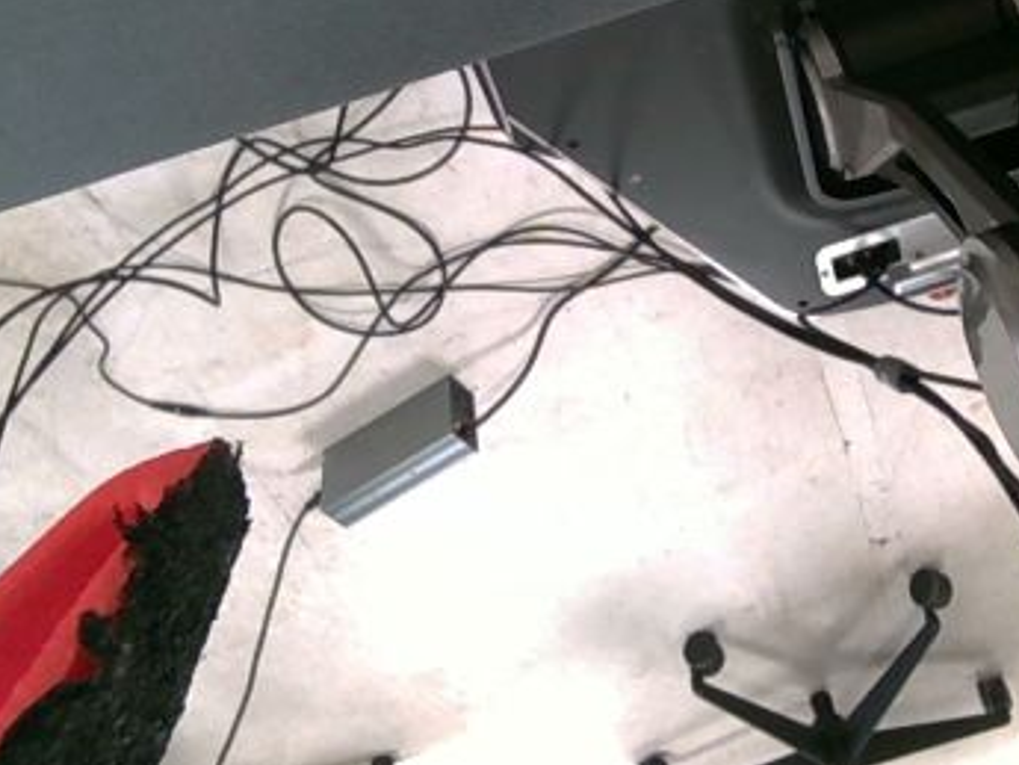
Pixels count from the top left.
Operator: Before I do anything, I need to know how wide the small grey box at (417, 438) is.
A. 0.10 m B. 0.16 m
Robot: A. 0.10 m
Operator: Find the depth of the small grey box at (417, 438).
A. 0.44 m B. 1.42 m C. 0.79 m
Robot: B. 1.42 m
